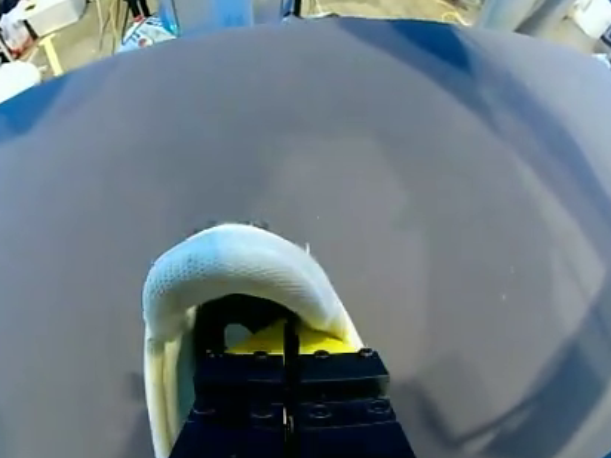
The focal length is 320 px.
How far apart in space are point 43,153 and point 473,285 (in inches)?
13.87

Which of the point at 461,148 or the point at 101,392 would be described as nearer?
the point at 101,392

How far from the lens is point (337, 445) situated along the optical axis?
2.39 inches

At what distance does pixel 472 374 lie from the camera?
17.5 centimetres

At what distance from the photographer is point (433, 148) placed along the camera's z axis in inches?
8.90

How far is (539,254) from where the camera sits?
0.683 ft

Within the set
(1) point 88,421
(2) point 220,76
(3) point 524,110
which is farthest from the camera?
(3) point 524,110

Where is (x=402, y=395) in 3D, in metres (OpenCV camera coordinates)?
(0.060, 0.104, 0.168)

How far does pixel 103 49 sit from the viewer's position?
1183 mm

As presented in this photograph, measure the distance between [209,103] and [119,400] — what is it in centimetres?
22.1

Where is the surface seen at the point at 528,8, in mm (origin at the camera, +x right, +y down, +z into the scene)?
(880, -812, 741)

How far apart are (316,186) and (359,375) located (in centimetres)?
14.5

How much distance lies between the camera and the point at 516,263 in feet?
0.668

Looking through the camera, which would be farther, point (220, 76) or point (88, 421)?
point (220, 76)

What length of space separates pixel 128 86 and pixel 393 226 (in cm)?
24.2

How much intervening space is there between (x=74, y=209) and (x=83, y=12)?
2188mm

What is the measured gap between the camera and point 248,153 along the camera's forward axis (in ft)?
0.683

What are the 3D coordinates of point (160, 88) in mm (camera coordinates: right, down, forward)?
(-119, -114, 219)

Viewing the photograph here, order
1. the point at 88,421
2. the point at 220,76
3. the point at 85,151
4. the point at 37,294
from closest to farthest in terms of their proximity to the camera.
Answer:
the point at 88,421, the point at 37,294, the point at 85,151, the point at 220,76

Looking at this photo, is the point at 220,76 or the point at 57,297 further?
the point at 220,76

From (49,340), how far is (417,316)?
0.246 m

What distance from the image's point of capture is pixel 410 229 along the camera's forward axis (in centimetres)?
20.3

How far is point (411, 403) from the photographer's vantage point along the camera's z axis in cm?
16.7
